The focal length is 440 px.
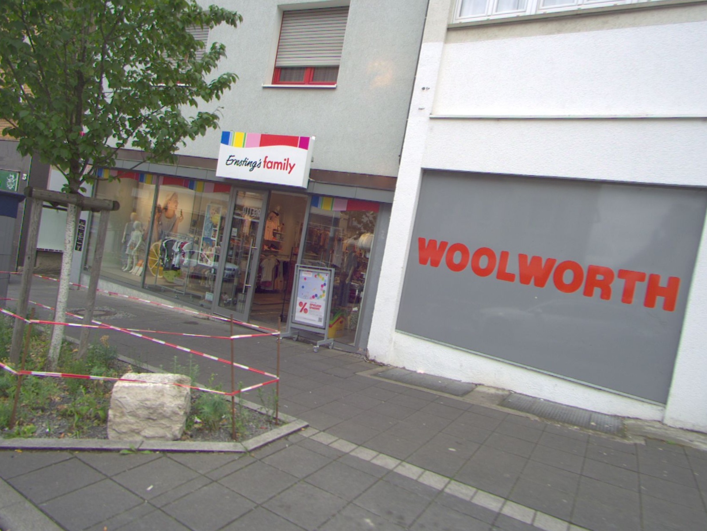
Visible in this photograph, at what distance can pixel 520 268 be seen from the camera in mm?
5834

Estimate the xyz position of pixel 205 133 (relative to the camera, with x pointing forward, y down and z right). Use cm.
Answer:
(435, -125, -146)

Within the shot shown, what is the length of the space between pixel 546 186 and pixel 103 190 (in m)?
10.2

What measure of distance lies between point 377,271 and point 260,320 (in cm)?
324

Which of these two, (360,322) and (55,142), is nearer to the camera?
(55,142)

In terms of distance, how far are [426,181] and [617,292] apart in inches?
116

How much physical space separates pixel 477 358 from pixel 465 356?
6.5 inches

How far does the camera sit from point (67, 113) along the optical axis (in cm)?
433

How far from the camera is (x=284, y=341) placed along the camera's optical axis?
7559 millimetres

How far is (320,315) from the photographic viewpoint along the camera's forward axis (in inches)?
285

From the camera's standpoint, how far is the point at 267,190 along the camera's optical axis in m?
8.20

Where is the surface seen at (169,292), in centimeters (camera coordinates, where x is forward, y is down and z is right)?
(1039, 62, -436)

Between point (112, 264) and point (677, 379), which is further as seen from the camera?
point (112, 264)

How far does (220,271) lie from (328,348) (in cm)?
282

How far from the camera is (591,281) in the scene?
541cm

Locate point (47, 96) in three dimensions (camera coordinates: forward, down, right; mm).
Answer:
(3936, -1434, -2705)

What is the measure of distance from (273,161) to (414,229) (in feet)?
9.12

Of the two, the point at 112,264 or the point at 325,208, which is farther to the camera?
the point at 112,264

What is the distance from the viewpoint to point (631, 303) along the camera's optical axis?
5.15 m

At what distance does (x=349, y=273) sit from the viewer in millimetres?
10408

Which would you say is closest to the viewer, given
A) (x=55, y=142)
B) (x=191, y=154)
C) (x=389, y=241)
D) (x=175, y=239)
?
(x=55, y=142)

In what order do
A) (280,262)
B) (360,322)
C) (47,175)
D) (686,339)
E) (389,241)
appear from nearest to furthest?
(686,339), (389,241), (360,322), (280,262), (47,175)

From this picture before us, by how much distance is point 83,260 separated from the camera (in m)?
10.8
